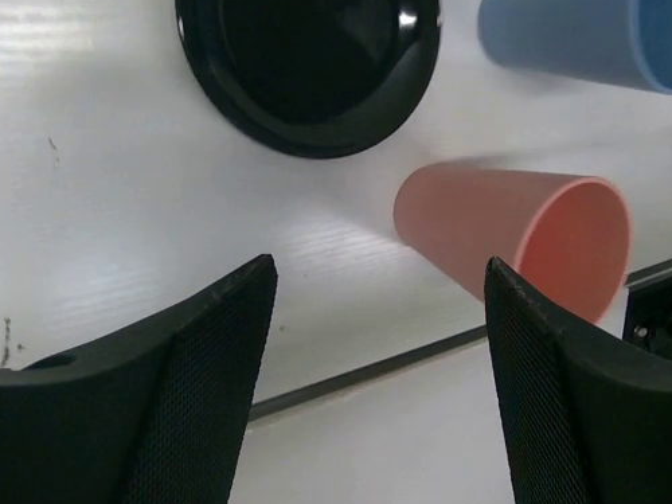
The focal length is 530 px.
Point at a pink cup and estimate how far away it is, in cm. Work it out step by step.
Position in the image: (561, 226)
Edge pixels: (393, 208), (628, 257)
Apparent size = √((628 − 393)² + (257 − 208)²) = 240 px
Real size ≈ 14.2 cm
Distance = focal length × real size / apparent size = 530 × 14.2 / 240 = 31.4 cm
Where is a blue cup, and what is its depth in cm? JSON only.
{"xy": [629, 11], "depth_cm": 24.5}
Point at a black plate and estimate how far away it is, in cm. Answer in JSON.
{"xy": [309, 0], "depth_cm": 28.1}
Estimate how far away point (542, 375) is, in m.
0.089
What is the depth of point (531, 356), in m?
0.096
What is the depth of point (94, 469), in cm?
6.4
